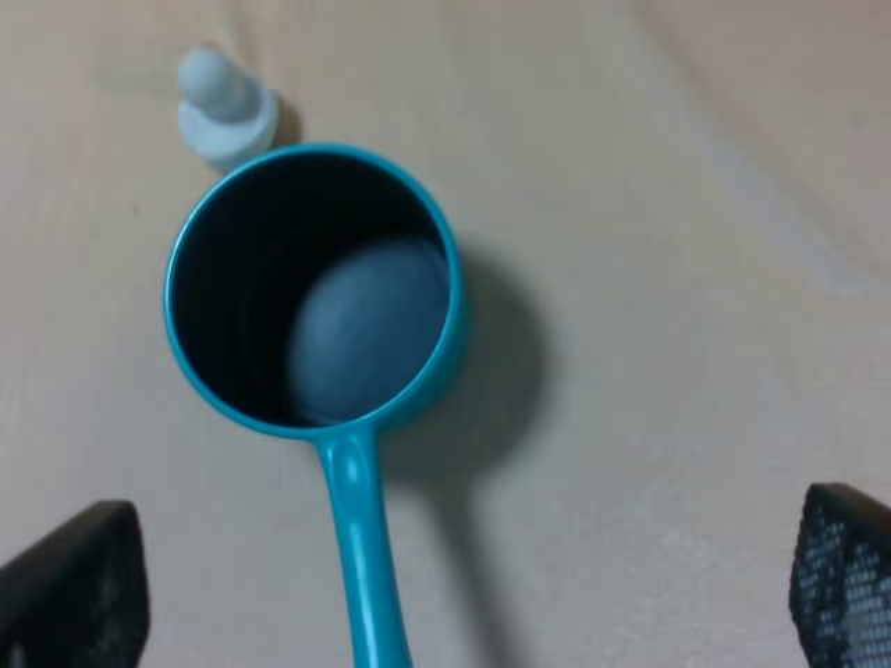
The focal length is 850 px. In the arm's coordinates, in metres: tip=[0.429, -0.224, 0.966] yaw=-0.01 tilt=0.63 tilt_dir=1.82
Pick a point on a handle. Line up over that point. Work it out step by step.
Handle: at (364, 555)
Where the gripper would land: (542, 525)
Offset right in the picture ≈ -0.053 m
Offset up in the picture ≈ -0.009 m
Picture right, in the arm's axes = (cos(yaw), sin(yaw)) = (cos(-0.01), sin(-0.01)) = (1.000, -0.010)
Picture up, in the arm's axes = (-sin(yaw), cos(yaw)) = (0.010, 1.000)
Move = offset right · picture right + offset up · picture up = -0.053 · (1.000, -0.010) + (-0.009) · (0.010, 1.000) = (-0.053, -0.008) m
Goal = tip + move = (0.429, -0.224) + (-0.053, -0.008) = (0.376, -0.232) m
Length of the move = √((-0.053)² + (-0.008)²) = 0.054 m
Lined up already (within 0.02 m)? 0.054 ≥ 0.02, so no
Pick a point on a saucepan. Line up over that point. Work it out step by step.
Saucepan: at (312, 284)
Where the gripper would land: (542, 525)
Offset right in the picture ≈ -0.096 m
Offset up in the picture ≈ 0.103 m
Picture right, in the arm's axes = (cos(yaw), sin(yaw)) = (cos(-0.01), sin(-0.01)) = (1.000, -0.010)
Picture up, in the arm's axes = (-sin(yaw), cos(yaw)) = (0.010, 1.000)
Move = offset right · picture right + offset up · picture up = -0.096 · (1.000, -0.010) + 0.103 · (0.010, 1.000) = (-0.095, 0.104) m
Goal = tip + move = (0.429, -0.224) + (-0.095, 0.104) = (0.334, -0.120) m
Length of the move = √((-0.095)² + 0.104²) = 0.141 m
Lined up already (within 0.02 m)? 0.141 ≥ 0.02, so no
